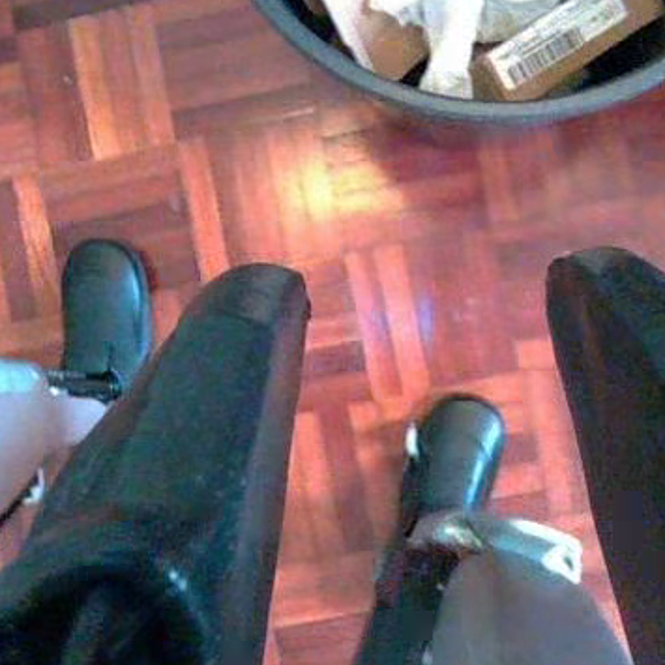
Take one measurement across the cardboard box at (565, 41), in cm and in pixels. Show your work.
Real size ≈ 3.7 cm
Endpoints: (549, 15), (581, 66)
Size in pixels = √((581 - 549)² + (66 - 15)²) = 60 px
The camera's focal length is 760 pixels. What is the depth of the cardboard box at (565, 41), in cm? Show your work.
Distance from the camera = focal length · real size / size in pixels = 760 · 3.7 / 60 = 46.9 cm
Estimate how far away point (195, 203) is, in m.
0.65
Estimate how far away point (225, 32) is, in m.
0.64
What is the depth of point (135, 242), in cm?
65.4
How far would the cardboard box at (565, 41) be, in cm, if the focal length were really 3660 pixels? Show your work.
Distance from the camera = focal length · real size / size in pixels = 3660 · 3.7 / 60 = 225.7 cm
